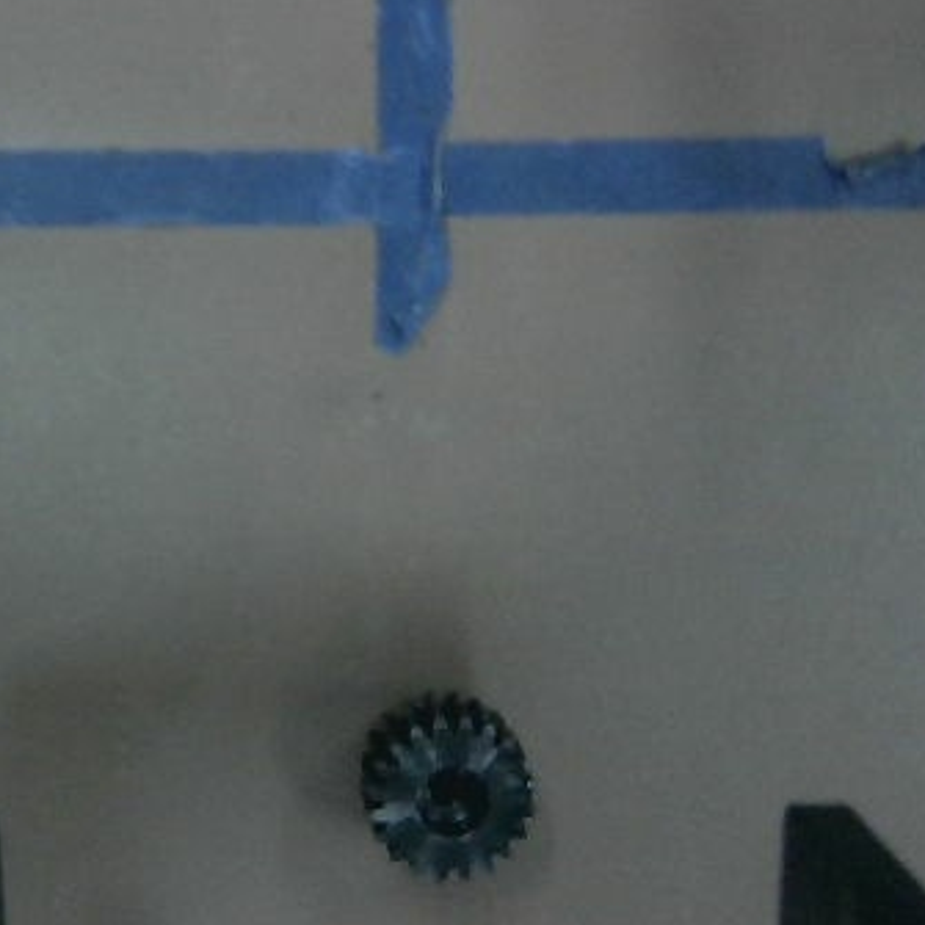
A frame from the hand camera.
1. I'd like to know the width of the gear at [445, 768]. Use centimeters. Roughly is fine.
Roughly 2 cm.
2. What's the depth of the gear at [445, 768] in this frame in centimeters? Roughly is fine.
Roughly 17 cm.
